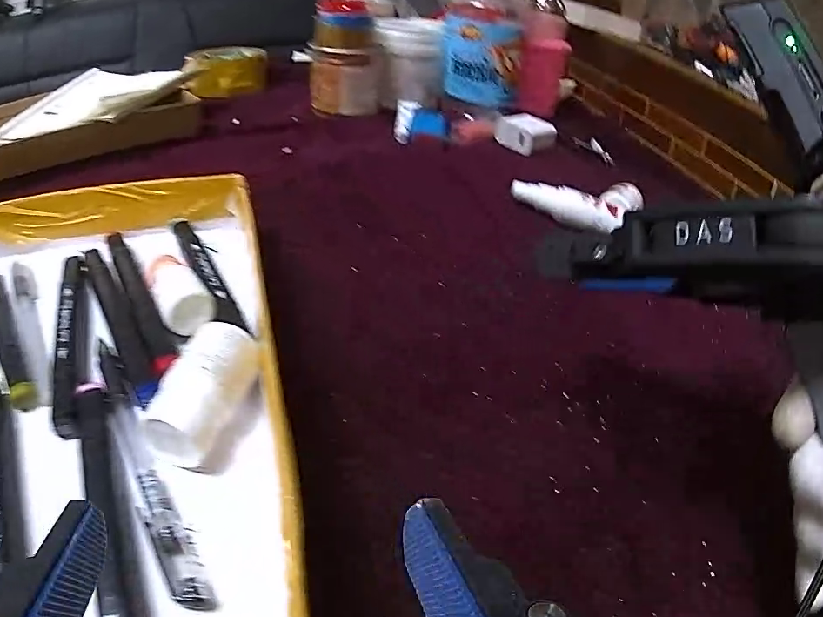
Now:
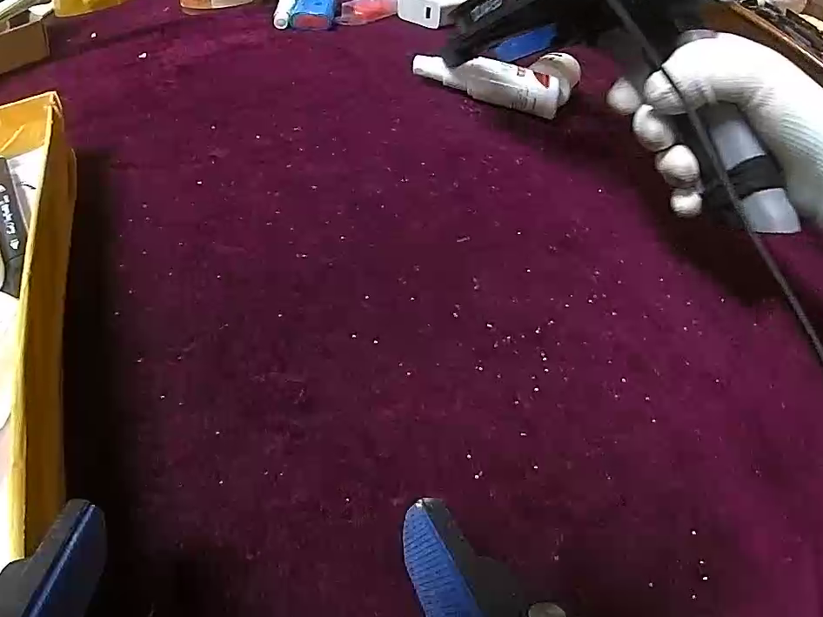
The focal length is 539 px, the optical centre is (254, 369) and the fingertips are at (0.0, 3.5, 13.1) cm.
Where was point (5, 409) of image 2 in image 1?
[254, 418]
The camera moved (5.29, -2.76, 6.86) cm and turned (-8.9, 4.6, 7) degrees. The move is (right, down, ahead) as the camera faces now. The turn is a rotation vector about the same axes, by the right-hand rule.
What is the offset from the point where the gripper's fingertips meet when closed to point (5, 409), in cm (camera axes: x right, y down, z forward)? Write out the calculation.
Match in image 1: (254, 418)
Lens distortion: too large to triangulate
Depth by eye ≈ 16.1 cm
Right of the camera ≈ -8.1 cm
Down from the camera ≈ 1.3 cm
From the fingertips = (right, down, depth) - fingertips = (-8.1, 1.3, 16.1) - (0.0, 3.5, 13.1) = (-8.1, -2.2, 3.0) cm
Would closing now pinch that exact spot? no
